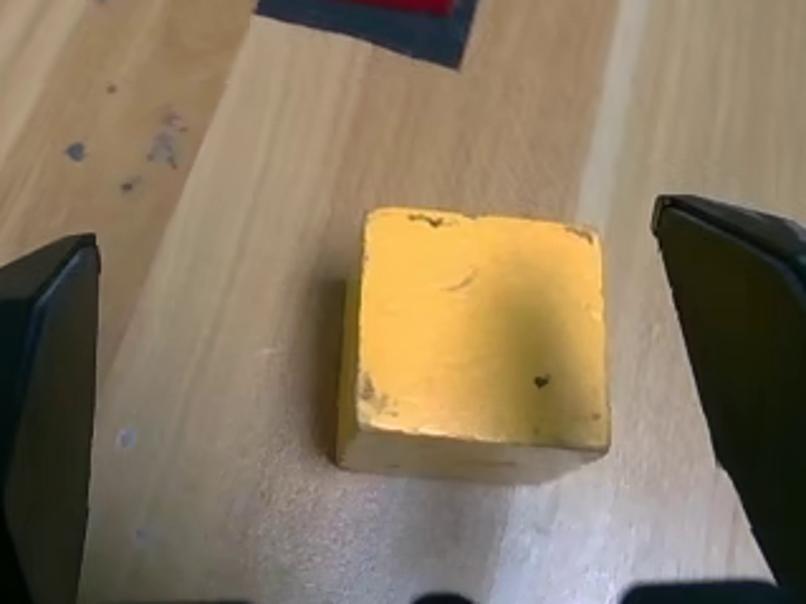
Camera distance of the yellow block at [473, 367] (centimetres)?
15.6
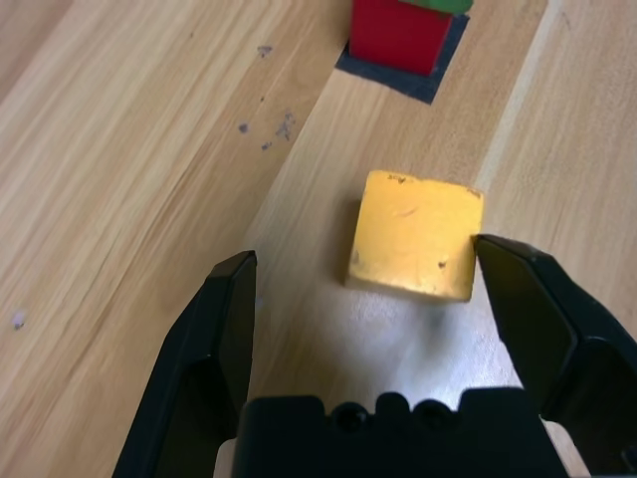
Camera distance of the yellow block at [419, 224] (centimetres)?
12.9
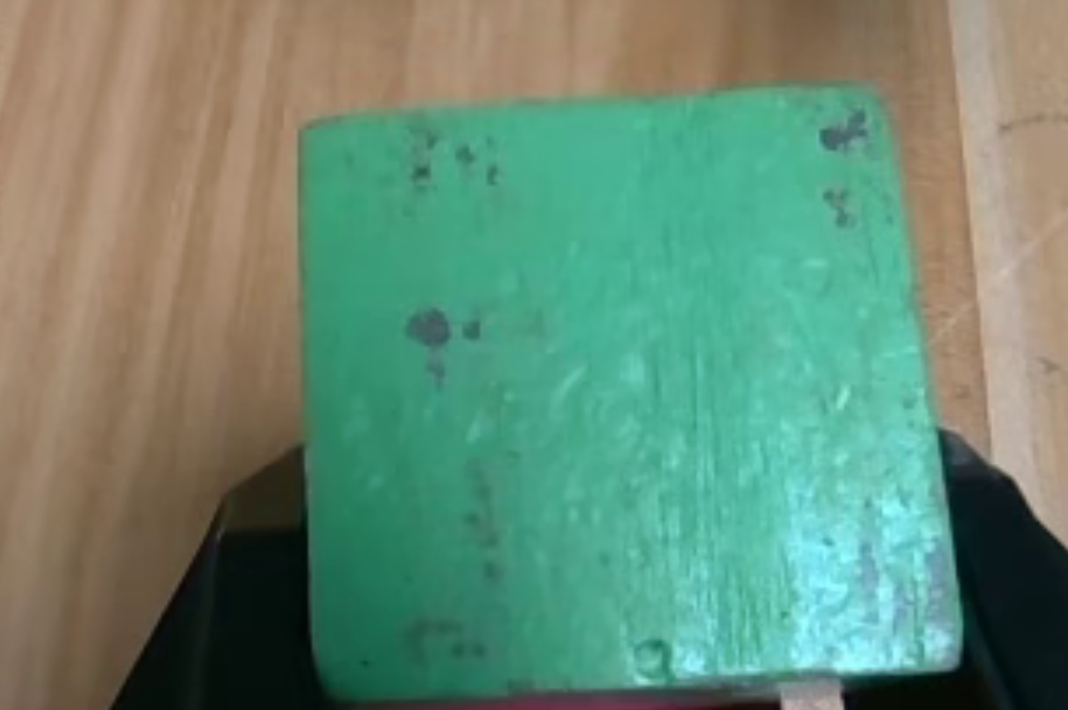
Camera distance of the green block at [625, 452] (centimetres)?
8.6
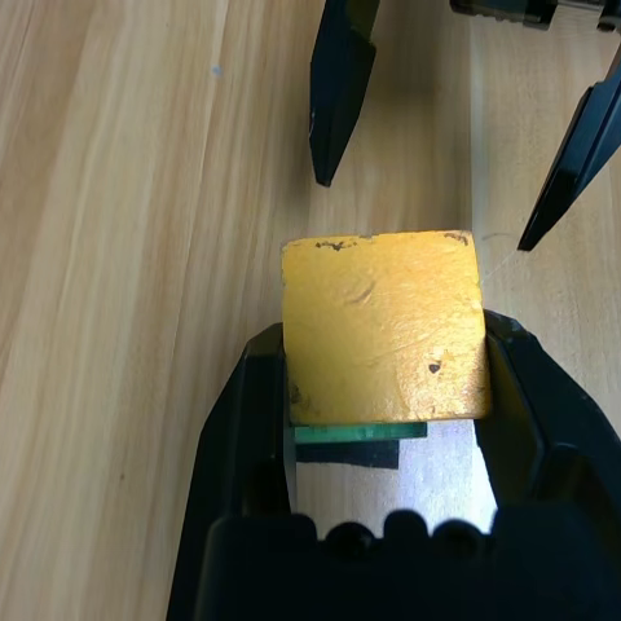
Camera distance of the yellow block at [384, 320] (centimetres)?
11.1
